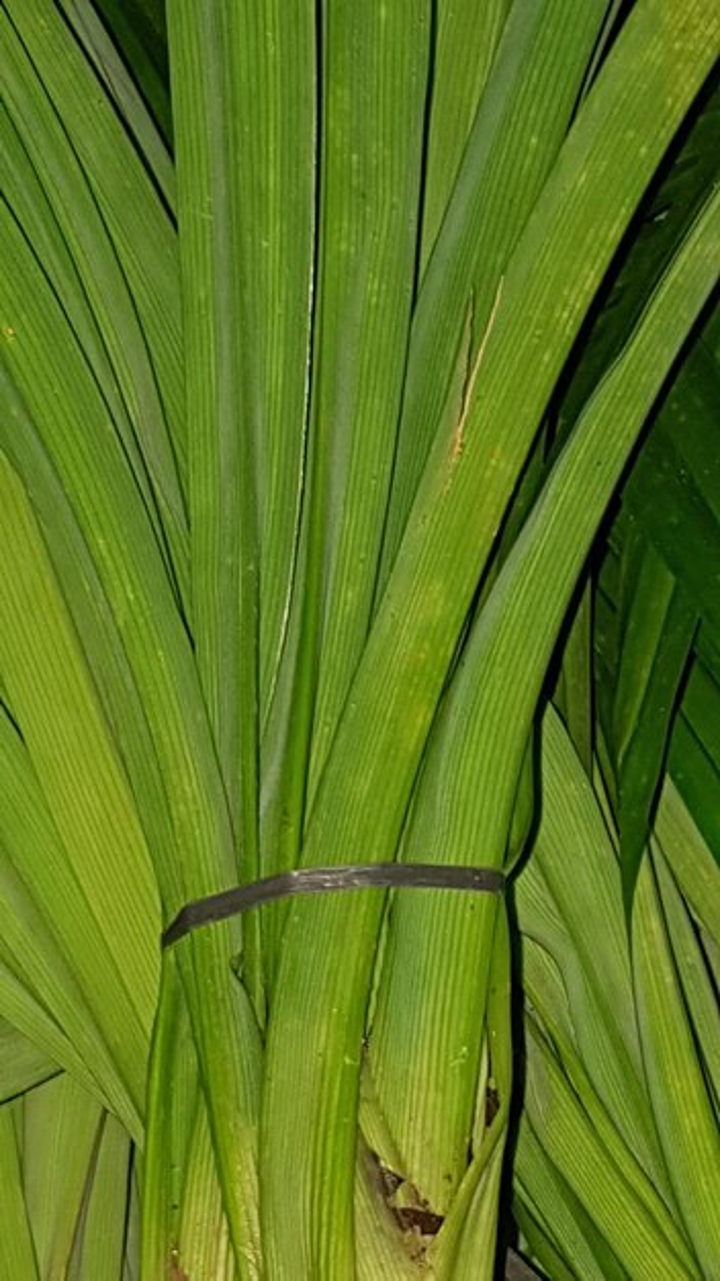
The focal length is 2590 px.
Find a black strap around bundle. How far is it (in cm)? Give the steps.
Location: (330, 885)
Edges: (178, 913), (502, 872)
Size in pixels = √((502 − 178)² + (913 − 872)²) = 327 px
True size ≈ 9.0 cm
Distance from the camera = focal length × true size / size in pixels = 2590 × 9.0 / 327 = 71.3 cm
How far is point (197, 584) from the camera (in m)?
0.77
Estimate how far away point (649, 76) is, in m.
0.72
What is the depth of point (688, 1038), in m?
0.80
